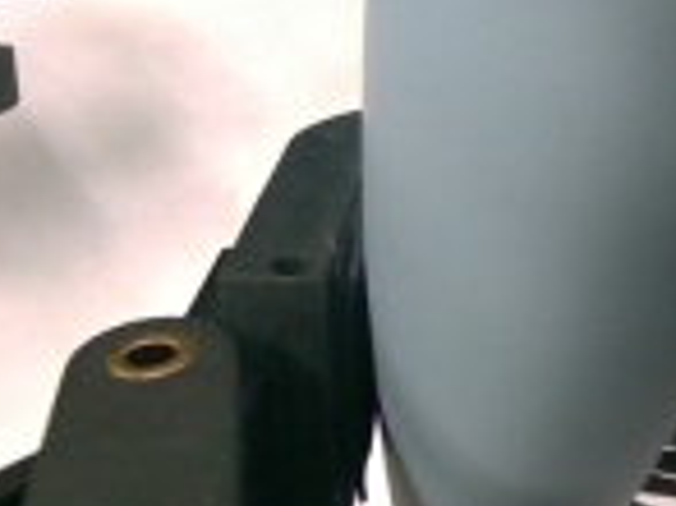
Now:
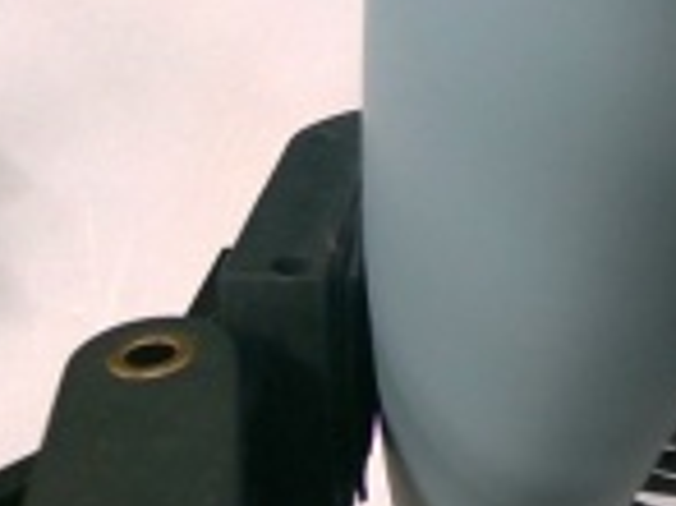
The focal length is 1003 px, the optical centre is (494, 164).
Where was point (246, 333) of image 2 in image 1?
on the gripper
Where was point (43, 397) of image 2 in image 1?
[192, 260]
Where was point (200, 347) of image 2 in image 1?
on the gripper
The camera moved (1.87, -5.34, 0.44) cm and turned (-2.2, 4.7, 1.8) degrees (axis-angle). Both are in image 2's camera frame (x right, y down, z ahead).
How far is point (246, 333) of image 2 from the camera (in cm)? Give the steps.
In image 1: it moves with the camera, so can't triangulate
Depth by eye ≈ 7.7 cm
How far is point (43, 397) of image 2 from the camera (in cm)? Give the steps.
In image 1: (192, 260)
Lens distortion: small
With the camera's turn undone = (192, 260) rotated by (2.2, -4.7, -1.8) degrees = (104, 234)
Disparity in y = 234 − 397 = -163 px
Pixels from centre = 234 − 164 = 70 px
Depth = (focal length × move down − pixels from centre × move ahead) / disparity = (1003 × (-5.34) − 70 × 0.44) / (-163) = (-5356.02 − 30.8) / (-163) = -5386.82 / (-163) = 33.0 cm
